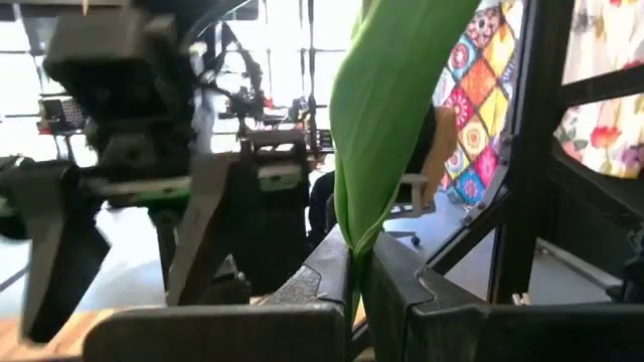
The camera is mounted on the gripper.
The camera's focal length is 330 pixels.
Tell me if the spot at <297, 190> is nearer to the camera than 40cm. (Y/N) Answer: Y
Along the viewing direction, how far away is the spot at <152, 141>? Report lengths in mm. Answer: Somewhere near 181mm.
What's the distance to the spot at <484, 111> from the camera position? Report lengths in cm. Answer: Around 271.1cm.
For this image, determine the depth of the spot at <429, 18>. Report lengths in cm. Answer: Around 6.8cm.
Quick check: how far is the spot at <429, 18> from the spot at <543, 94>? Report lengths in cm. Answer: About 31.8cm, straight-line.
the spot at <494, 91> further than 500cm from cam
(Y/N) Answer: N
